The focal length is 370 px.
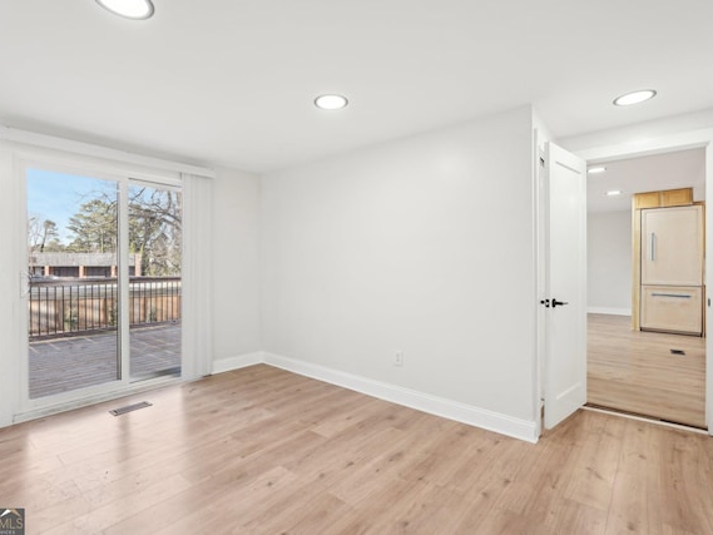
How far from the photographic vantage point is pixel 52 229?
3.14 metres

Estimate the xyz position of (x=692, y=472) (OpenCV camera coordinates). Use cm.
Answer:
(201, 123, 228)

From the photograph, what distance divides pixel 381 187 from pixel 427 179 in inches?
19.7

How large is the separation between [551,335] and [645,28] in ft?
6.43

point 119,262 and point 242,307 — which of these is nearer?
point 119,262

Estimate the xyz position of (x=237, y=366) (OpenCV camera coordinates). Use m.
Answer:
(-1.44, 1.20, 4.43)

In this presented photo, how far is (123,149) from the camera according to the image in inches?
137

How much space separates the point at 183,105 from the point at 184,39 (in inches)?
34.0

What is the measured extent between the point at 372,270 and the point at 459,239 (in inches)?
37.2

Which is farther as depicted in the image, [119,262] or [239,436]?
[119,262]

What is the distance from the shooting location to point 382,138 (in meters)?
3.40

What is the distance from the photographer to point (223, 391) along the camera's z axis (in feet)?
11.9

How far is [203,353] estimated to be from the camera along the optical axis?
13.2 ft

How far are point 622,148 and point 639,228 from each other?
4996 mm

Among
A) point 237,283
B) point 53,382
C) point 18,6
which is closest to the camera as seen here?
point 18,6

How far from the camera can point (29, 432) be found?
2692 millimetres

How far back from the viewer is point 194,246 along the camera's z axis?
3.98 m

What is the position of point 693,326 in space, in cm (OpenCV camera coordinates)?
(578, 101, 652)

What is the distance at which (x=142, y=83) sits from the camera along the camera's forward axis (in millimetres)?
2301

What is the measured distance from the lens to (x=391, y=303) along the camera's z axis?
349cm

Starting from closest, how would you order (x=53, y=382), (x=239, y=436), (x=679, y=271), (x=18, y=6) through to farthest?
(x=18, y=6)
(x=239, y=436)
(x=53, y=382)
(x=679, y=271)

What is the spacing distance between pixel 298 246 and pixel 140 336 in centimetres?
275

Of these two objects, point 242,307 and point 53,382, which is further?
point 242,307
